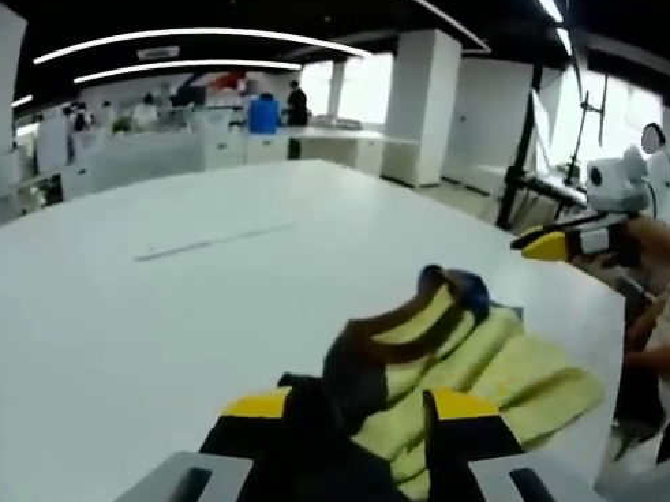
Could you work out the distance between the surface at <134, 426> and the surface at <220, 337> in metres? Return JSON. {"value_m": 0.127}
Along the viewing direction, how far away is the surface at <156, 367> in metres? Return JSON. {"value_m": 0.216}
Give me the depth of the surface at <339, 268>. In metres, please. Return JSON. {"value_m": 0.401}
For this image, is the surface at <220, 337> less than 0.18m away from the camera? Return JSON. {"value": false}
